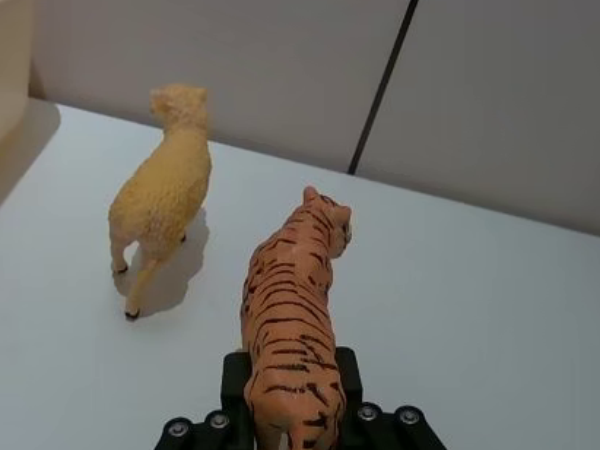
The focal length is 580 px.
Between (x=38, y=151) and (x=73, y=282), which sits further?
(x=38, y=151)

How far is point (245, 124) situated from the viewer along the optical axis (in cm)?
37.0

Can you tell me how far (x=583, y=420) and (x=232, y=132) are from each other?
0.254 m

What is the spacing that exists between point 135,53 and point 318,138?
0.408ft

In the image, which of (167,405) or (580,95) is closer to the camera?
(167,405)

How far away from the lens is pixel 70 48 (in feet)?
1.107

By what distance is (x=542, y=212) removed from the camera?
0.412 m

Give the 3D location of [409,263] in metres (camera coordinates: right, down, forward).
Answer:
(0.061, 0.022, 0.324)

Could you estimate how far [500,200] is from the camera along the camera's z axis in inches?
15.92

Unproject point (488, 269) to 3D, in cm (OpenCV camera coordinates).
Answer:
(11.1, 2.7, 34.1)

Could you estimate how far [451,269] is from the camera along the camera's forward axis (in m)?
0.332

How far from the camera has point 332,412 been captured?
0.144m

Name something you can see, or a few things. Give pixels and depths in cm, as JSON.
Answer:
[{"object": "orange striped toy tiger", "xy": [292, 314], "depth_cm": 15.7}]

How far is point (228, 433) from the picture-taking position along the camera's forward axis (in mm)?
144

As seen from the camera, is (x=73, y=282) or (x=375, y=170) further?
(x=375, y=170)

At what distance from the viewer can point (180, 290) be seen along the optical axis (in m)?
0.254

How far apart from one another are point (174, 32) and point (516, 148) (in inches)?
8.99

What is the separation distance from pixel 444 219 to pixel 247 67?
155 mm
